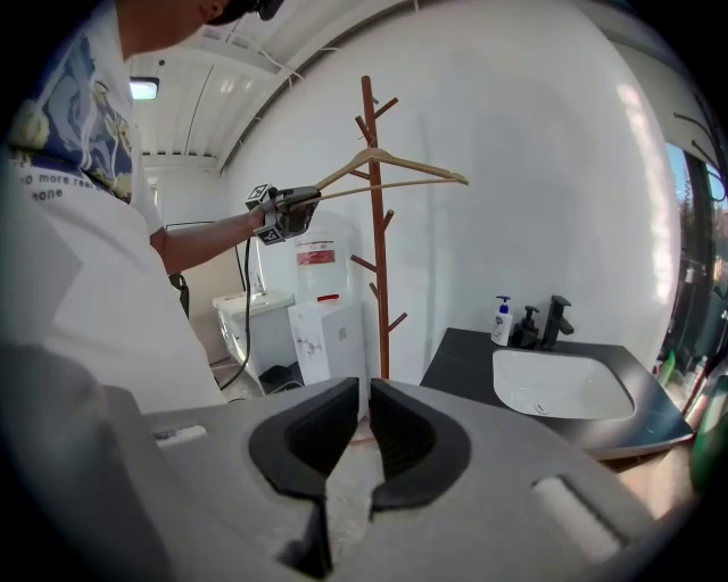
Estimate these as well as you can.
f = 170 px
Compared with point (494, 329), is point (398, 357) farther from the camera?
(A) Yes
(B) No
=> A
Give me the depth of point (348, 401).
(A) 63 mm
(B) 127 mm
(C) 90 mm
=> C
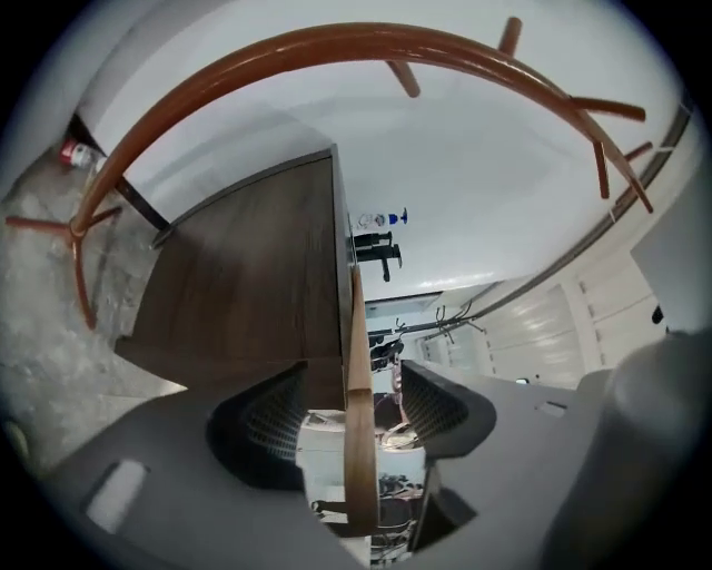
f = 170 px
Compared with point (448, 311), is point (244, 161) farther from the camera?
(A) No
(B) Yes
=> A
Give me the depth of point (312, 285).
(A) 182 mm
(B) 343 mm
(C) 647 mm
=> A
